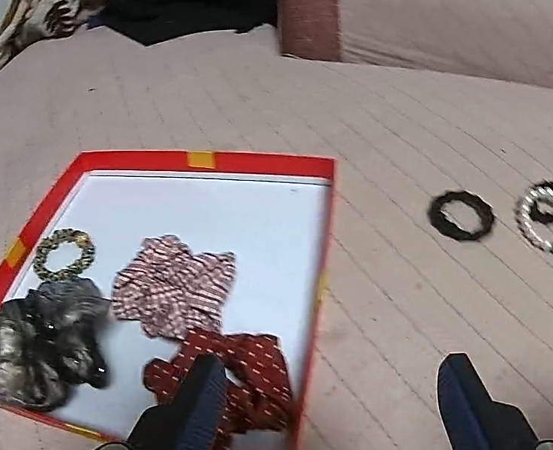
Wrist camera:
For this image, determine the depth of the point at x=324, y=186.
Roughly 16.4 inches.
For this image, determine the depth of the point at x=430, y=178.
Roughly 16.5 inches.
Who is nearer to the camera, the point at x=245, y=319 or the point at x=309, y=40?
The point at x=245, y=319.
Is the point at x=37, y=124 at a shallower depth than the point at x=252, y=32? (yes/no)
Yes.
